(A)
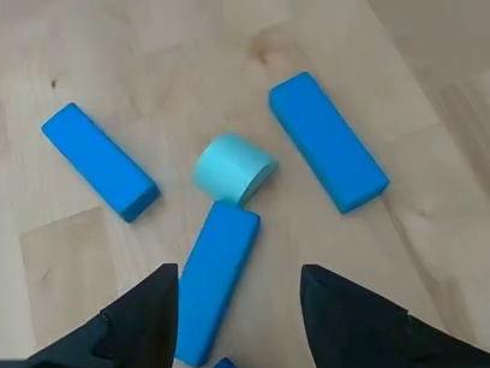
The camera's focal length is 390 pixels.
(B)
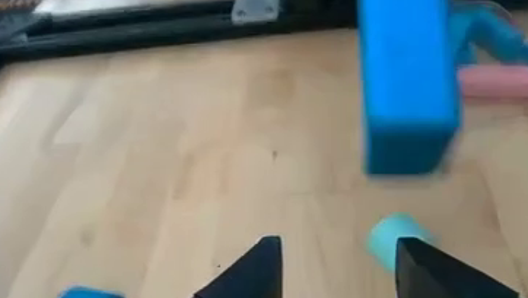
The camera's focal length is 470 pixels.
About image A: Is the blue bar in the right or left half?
left
